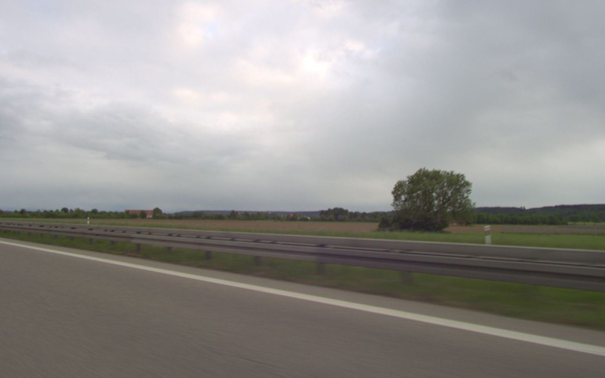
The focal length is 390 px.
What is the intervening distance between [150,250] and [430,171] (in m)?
71.0

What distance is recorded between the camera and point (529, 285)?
5939 mm

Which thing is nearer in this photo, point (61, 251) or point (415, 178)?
point (61, 251)

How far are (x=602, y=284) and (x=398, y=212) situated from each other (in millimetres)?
75259

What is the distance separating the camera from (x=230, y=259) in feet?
37.0

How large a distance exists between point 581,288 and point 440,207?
71781 millimetres

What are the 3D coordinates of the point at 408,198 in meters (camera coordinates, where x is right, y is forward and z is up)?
(20.28, 75.44, -1.82)

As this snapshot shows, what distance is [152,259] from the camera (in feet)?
37.6

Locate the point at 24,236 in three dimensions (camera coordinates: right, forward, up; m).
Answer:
(-15.14, 20.80, -2.53)

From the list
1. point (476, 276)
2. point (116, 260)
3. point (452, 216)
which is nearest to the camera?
point (476, 276)

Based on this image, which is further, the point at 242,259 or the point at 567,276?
the point at 242,259

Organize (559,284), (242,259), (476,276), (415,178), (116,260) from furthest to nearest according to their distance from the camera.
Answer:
(415,178)
(116,260)
(242,259)
(476,276)
(559,284)

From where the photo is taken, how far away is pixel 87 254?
520 inches

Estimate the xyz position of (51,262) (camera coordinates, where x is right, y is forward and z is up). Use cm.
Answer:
(-737, 1121, -210)

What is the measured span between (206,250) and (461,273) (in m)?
6.62

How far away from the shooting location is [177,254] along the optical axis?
12155mm

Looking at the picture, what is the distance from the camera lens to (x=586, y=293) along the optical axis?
6522mm

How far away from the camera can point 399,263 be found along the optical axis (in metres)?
7.12

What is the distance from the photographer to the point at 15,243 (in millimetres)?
18253

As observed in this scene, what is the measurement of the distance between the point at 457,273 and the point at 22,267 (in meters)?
10.8

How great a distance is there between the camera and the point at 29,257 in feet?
41.0

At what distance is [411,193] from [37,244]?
68568 millimetres

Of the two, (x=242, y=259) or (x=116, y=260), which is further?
(x=116, y=260)
